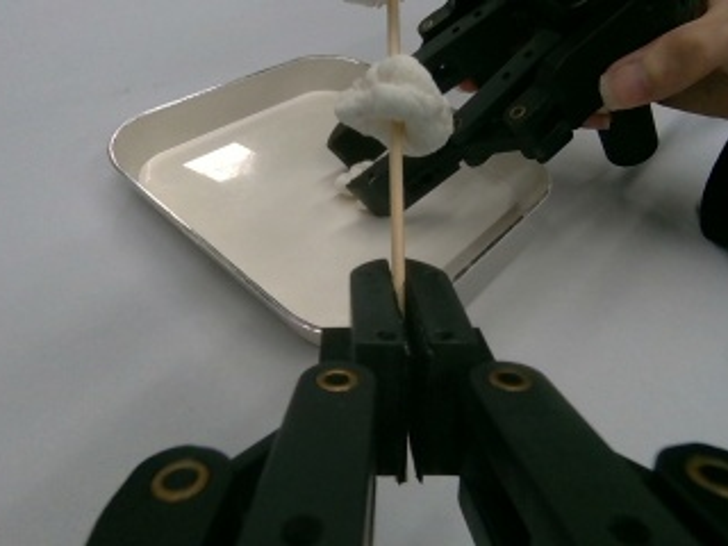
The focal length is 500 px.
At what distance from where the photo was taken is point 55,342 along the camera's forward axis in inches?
6.00

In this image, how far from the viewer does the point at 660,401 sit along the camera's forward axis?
0.174 m

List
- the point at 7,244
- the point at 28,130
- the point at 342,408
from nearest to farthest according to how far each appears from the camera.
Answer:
the point at 342,408, the point at 7,244, the point at 28,130

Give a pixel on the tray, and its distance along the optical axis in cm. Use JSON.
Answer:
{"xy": [128, 171], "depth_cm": 20.2}

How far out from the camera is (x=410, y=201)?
20.4 cm

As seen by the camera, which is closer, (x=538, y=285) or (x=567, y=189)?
(x=538, y=285)

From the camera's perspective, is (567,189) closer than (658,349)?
No

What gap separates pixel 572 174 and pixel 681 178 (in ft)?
0.217

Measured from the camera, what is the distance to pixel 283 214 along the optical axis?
8.10 inches

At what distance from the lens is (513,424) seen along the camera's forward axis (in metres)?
0.062

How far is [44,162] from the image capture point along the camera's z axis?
0.209m

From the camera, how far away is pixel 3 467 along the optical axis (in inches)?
4.96

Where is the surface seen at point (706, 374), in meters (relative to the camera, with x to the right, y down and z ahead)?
(0.125, 0.037, 0.185)

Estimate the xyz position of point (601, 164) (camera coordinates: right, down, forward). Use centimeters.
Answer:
(13.0, -5.9, 27.4)

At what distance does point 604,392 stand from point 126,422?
0.155 m

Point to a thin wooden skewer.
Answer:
(396, 228)

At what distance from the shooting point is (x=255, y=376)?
0.511 feet

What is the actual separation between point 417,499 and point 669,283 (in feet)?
0.499

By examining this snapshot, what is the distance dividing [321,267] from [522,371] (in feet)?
0.409
